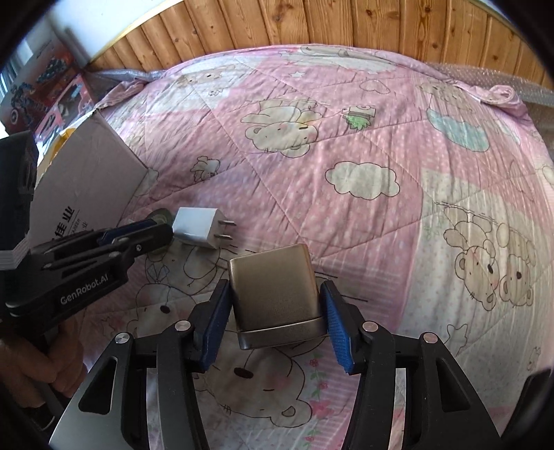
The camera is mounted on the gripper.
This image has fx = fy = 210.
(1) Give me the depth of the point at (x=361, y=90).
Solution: 0.242 metres
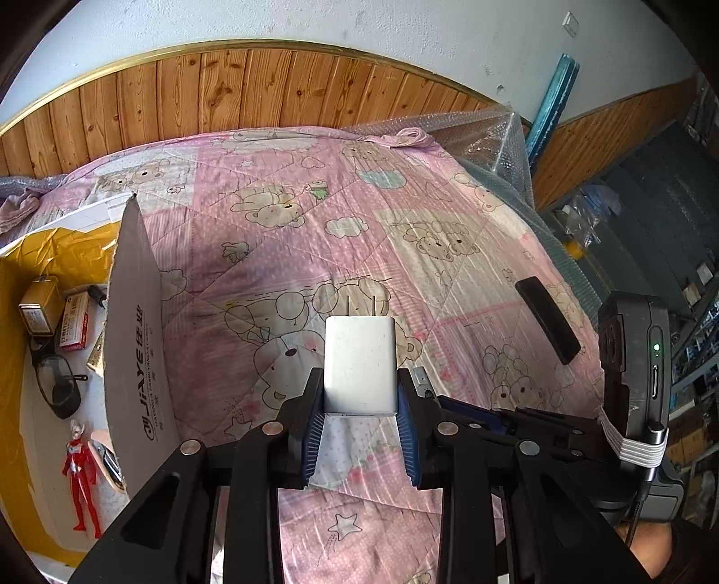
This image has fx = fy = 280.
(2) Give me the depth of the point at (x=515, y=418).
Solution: 0.154 metres
